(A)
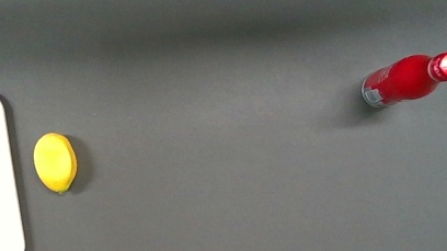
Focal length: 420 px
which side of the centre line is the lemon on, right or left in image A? left
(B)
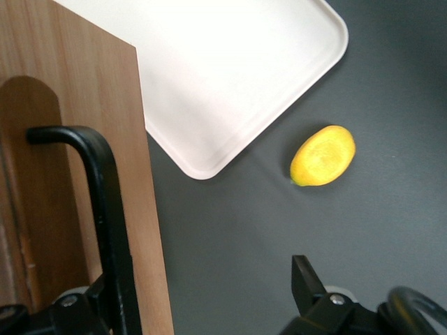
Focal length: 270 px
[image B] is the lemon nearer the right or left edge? right
